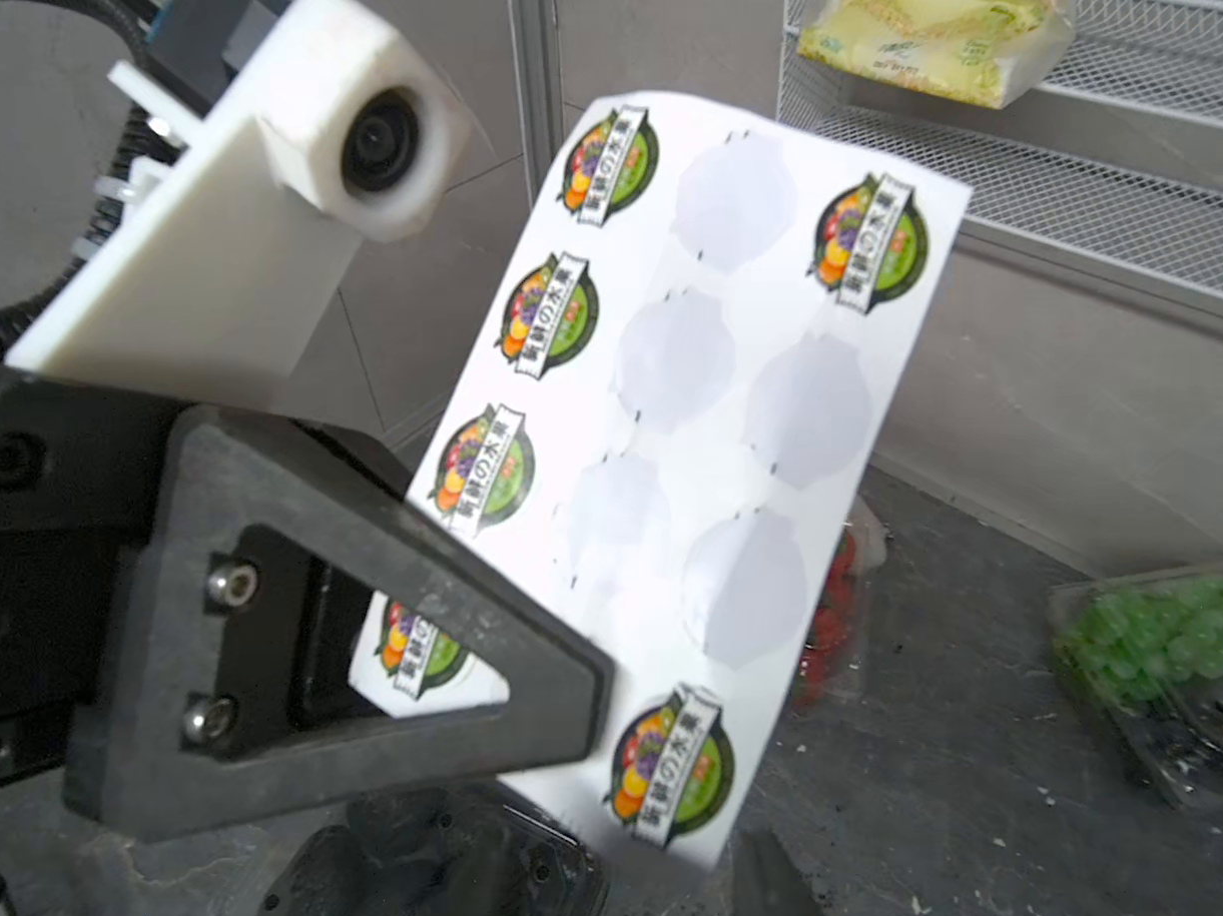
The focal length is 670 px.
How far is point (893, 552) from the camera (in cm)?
61.5
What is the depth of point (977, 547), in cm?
61.9
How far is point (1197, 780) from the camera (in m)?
0.420
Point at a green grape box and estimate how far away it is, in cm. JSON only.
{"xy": [1222, 666], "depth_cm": 45.1}
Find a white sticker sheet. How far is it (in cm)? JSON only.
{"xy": [654, 436], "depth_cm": 11.9}
